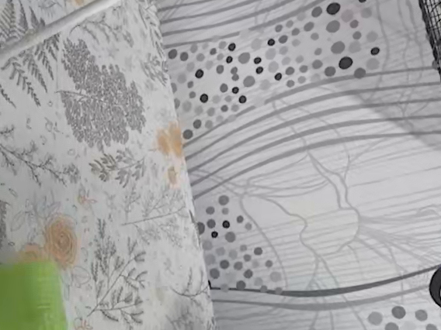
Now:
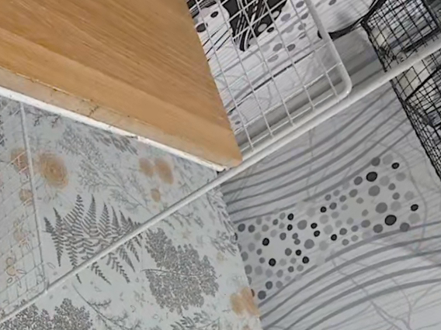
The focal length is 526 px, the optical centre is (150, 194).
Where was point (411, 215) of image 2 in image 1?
[370, 60]
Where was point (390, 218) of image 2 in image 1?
[345, 61]
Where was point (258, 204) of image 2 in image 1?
[197, 27]
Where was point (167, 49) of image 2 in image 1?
out of view
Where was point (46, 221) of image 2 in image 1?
out of view
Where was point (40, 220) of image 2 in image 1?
out of view
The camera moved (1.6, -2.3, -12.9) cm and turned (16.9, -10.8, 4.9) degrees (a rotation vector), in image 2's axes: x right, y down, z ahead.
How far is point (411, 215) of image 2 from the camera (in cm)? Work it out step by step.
In image 1: (370, 60)
Lens distortion: small, but non-square pixels can throw off triangulation
Estimated depth ≈ 73.2 cm
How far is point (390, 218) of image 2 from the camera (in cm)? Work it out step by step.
In image 1: (345, 61)
Lens distortion: small, but non-square pixels can throw off triangulation
Estimated depth ≈ 75.1 cm
